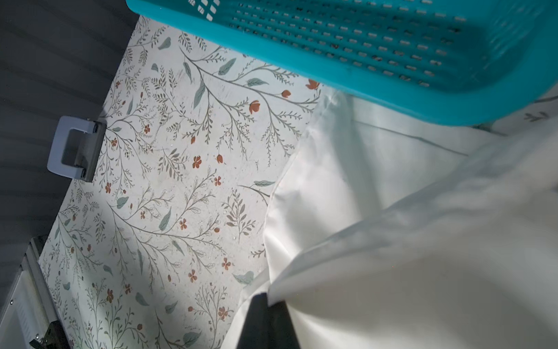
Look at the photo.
Which is the closer of the two, the spot at (x=21, y=182) or the spot at (x=6, y=102)? spot at (x=6, y=102)
Which is the closer of the two, the spot at (x=57, y=44) or the spot at (x=7, y=305)? spot at (x=57, y=44)
Which is the closer of the two, the spot at (x=129, y=74) or the spot at (x=265, y=10)? spot at (x=265, y=10)
distance from the spot at (x=6, y=102) to the spot at (x=265, y=10)? Give it in centimetres. 46.2
Let me know the depth of the spot at (x=252, y=153). Give it in centimetres. 26.9
Please estimate how far the spot at (x=252, y=153) lies from the spot at (x=129, y=74). Give it in centimetres. 31.3
